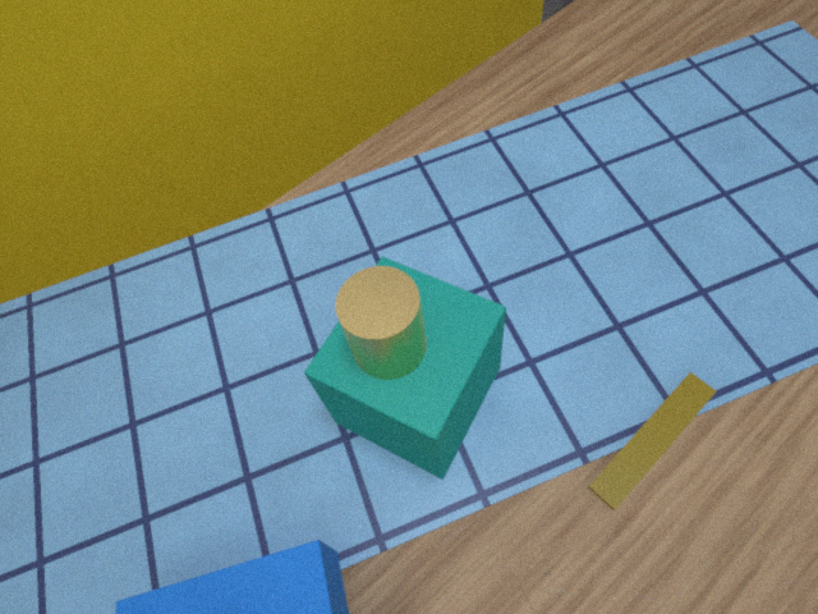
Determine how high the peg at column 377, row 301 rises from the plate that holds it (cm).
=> 4
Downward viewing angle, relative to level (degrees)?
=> 60
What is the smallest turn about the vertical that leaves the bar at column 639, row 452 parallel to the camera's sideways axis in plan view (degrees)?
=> 43
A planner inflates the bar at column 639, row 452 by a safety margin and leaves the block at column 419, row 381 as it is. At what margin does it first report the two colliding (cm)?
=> 7
